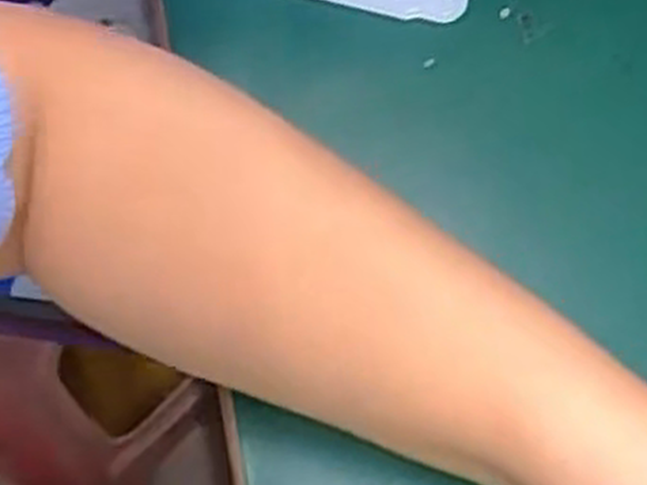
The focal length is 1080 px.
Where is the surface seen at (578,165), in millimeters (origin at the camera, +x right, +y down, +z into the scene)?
(81, -25, 341)

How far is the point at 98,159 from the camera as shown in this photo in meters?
0.279

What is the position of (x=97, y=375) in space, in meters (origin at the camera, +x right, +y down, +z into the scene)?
(-0.201, 0.117, 0.987)

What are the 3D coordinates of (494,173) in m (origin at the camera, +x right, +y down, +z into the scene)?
(0.055, -0.023, 0.348)

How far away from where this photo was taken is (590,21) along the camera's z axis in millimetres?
351

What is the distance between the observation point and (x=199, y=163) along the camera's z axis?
27.4 centimetres

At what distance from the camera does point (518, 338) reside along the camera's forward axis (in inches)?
9.75

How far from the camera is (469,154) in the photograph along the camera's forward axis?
35.1 cm

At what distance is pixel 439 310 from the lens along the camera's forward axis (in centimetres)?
25.1

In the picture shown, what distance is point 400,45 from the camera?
0.355 meters

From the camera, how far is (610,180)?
33.9 cm

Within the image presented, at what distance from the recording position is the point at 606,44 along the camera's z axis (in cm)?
34.8
